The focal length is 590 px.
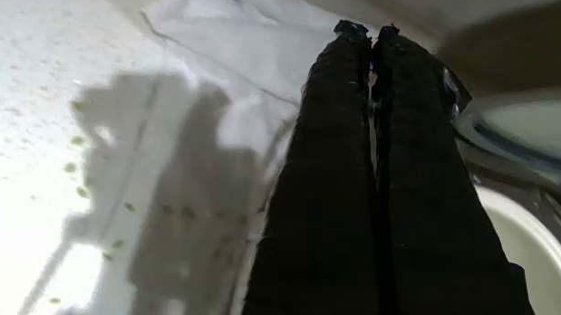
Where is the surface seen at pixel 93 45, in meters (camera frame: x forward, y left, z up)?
(0.473, 0.149, 0.090)

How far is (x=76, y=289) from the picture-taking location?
1.421ft

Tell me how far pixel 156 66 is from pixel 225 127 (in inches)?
2.98

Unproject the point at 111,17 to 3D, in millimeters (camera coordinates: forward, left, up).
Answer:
(485, 139, 116)

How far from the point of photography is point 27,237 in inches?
16.73

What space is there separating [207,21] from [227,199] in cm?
15.4

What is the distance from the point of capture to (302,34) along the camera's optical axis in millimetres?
537

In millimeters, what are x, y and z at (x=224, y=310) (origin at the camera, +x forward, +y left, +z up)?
(476, 43, -117)

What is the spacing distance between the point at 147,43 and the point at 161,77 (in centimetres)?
3.2

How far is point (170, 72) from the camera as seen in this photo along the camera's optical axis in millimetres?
490

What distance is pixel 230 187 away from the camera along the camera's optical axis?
497 mm

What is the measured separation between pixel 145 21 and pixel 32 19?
0.288ft

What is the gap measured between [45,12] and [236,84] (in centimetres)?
16.2

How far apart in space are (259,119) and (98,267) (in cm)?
17.5

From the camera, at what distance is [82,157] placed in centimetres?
45.3

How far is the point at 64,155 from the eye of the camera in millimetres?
447

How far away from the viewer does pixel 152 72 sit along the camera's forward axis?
1.595ft

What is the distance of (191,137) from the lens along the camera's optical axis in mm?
491
